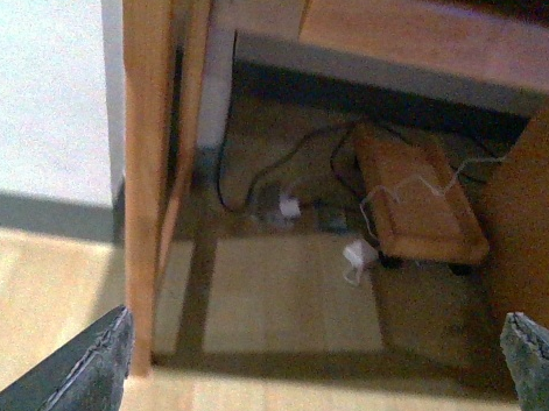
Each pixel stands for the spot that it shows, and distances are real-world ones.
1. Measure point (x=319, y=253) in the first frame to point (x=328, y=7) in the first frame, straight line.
76.9 centimetres
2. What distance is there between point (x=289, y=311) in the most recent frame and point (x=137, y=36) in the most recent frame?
65.6 centimetres
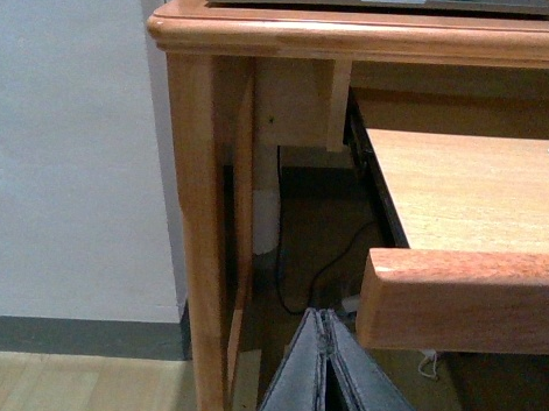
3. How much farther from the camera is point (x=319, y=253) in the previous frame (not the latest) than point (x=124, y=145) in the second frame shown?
34.9 centimetres
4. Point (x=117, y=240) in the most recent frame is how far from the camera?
80.2 centimetres
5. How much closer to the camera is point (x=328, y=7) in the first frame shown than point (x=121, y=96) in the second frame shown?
33.9 centimetres
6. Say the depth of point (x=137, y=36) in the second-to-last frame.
37.6 centimetres
